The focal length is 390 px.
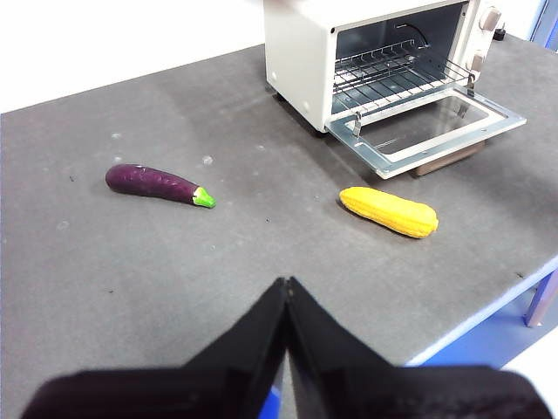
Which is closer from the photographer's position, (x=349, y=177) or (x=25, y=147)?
(x=349, y=177)

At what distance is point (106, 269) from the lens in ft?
1.647

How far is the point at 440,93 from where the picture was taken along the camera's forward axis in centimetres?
70.8

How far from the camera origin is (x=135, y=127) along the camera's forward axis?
720mm

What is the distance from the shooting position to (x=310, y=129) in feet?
2.323

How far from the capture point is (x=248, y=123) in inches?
28.53

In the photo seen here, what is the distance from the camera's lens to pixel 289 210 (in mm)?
570

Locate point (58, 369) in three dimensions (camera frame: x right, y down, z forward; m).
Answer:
(-0.236, 0.166, 0.414)

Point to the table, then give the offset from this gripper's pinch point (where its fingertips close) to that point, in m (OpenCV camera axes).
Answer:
[132, 279], offset (-0.190, 0.056, 0.366)

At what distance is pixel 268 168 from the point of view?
63.6cm

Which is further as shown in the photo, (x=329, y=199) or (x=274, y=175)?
(x=274, y=175)

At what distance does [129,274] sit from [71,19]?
0.519 metres

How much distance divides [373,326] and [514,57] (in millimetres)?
772

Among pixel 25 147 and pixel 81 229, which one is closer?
pixel 81 229

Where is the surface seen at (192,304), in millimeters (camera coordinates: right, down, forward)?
(-109, 110, 465)

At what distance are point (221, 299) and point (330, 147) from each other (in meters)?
0.332

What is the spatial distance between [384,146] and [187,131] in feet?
1.133

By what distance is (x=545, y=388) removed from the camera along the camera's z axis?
15.53 inches
